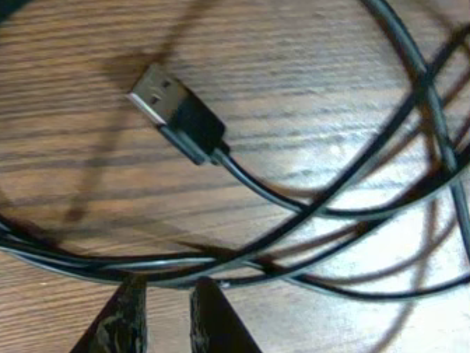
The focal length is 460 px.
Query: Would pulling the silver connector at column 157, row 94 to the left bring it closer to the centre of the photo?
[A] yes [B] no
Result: B
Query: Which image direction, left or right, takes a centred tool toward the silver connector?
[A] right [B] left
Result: B
